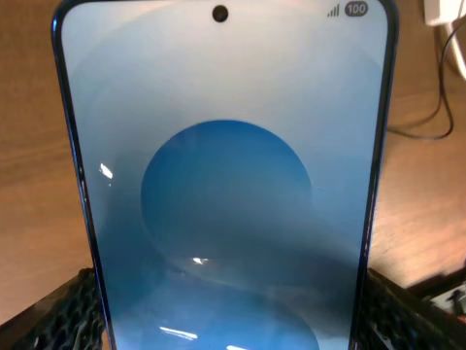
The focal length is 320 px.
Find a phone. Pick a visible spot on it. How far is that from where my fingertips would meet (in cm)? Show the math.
Where the fingertips would meet: at (229, 287), depth ~ 9.5 cm
Phone: at (226, 92), depth ~ 7.2 cm
Forward = object depth - fingertip depth = 7.2 - 9.5 = -2.3 cm
Right of the fingertips ~ 0.0 cm
Down from the fingertips ~ -5.2 cm
Distance = sqrt(forward**2 + right**2 + down**2) = sqrt((-2.3)**2 + 0.0**2 + (-5.2)**2) = 5.7 cm
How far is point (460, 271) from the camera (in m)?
0.564
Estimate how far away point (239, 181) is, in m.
0.078
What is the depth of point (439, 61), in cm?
48.9
